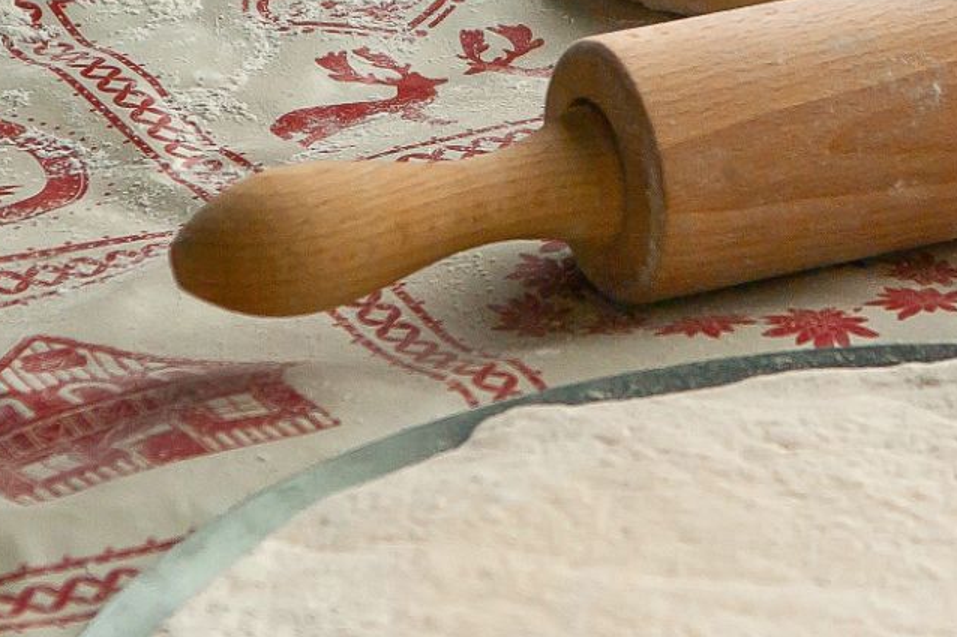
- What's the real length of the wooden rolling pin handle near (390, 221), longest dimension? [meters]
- About 0.091 m
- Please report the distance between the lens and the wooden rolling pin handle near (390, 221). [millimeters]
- About 847 mm
